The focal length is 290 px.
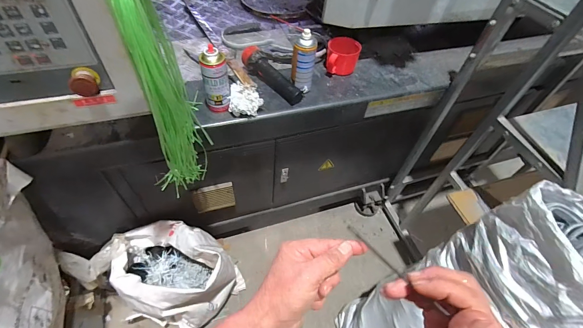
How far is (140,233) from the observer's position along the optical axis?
105.5 cm

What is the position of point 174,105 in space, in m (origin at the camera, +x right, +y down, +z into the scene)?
(-0.248, -0.124, 0.610)

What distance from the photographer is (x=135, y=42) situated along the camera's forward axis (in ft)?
1.579

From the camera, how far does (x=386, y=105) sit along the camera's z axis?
3.123ft

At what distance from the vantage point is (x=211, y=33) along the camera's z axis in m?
1.057

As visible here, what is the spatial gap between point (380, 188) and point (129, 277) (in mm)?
1156

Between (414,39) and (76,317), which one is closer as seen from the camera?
(76,317)

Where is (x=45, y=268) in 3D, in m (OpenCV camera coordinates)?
(-0.681, 0.290, 0.796)

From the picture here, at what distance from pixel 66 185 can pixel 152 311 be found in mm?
507

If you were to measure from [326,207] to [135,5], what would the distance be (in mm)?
1209

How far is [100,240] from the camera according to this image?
43.46 inches

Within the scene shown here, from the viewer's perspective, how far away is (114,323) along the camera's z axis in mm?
1140

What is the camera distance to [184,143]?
69.0 centimetres

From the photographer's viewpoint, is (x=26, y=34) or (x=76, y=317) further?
(x=76, y=317)

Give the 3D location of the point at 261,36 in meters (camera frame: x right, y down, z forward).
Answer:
(-0.113, -0.475, 1.071)

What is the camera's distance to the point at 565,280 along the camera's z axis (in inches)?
21.36

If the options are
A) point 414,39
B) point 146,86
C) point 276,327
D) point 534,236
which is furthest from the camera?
point 414,39

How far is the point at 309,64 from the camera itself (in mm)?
796

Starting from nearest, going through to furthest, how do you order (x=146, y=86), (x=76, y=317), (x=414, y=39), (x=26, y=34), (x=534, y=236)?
(x=26, y=34), (x=146, y=86), (x=534, y=236), (x=76, y=317), (x=414, y=39)

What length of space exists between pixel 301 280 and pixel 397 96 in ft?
2.676

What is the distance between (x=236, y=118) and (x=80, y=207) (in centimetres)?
68.5

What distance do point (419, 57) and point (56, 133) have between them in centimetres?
117.8

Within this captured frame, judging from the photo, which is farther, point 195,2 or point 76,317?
point 195,2
